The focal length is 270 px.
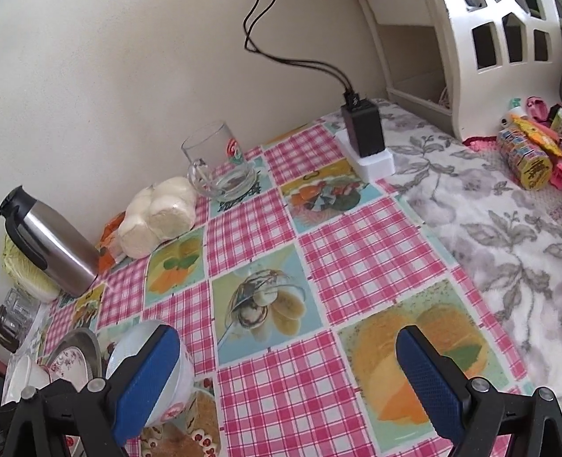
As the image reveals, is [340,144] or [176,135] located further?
[176,135]

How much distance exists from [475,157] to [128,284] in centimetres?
57.1

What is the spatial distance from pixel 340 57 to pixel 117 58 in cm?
46.8

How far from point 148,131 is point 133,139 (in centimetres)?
4.0

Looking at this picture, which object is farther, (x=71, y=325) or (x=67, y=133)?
(x=67, y=133)

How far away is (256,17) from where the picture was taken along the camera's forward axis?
0.415 meters

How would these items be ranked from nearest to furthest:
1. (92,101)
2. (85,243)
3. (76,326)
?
(76,326) → (92,101) → (85,243)

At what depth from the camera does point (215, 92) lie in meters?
0.503

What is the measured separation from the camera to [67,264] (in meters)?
0.438

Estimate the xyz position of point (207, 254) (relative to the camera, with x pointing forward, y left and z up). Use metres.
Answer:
(0.367, 0.101, -0.036)

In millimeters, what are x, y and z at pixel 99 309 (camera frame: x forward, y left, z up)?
(399, 332, -140)

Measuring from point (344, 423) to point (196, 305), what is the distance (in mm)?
221

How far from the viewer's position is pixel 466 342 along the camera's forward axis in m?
0.168

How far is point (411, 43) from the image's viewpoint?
0.468 m

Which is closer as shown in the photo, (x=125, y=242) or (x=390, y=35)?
(x=125, y=242)

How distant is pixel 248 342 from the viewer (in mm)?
253

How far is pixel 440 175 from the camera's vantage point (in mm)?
303

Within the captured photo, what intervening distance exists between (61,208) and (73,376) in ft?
1.544

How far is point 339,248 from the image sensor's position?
0.290 meters

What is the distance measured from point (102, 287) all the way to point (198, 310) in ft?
0.935

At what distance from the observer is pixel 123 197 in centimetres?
58.3

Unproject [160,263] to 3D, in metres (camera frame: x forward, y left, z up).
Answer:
(0.400, 0.191, -0.052)

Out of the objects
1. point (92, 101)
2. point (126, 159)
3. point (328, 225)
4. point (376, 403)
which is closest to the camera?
point (376, 403)
